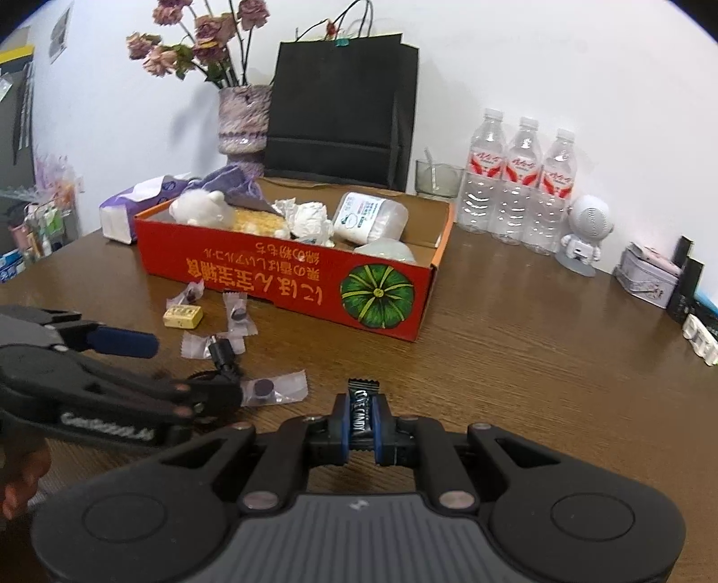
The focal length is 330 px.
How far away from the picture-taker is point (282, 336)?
0.878 ft

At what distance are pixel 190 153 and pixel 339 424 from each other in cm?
96.7

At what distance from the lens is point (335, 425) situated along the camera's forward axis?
9.7 cm

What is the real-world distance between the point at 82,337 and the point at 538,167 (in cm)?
60.6

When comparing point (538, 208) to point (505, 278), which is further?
point (538, 208)

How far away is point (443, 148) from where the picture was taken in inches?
21.18

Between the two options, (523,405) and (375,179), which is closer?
(523,405)

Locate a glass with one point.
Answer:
(437, 177)

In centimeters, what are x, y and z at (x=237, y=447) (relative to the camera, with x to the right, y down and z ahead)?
(-3.1, 3.1, 7.5)

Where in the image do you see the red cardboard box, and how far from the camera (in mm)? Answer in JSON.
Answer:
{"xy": [287, 278], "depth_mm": 274}

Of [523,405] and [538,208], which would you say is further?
[538,208]

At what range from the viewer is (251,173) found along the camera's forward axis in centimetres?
61.7

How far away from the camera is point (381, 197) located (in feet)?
1.409

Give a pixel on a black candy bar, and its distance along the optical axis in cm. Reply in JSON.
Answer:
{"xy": [361, 410], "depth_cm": 12.2}

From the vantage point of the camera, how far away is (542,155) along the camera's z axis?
44.1 cm

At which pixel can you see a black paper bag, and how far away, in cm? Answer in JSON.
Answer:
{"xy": [341, 98], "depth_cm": 46.1}

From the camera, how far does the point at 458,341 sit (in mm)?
284

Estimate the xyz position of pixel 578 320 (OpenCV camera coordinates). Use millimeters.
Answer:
(261, -4, 337)

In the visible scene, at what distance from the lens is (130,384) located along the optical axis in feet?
0.352

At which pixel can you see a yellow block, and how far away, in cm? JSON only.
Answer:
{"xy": [183, 317], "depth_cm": 25.8}

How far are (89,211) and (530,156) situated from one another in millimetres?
1800

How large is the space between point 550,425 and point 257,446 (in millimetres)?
213
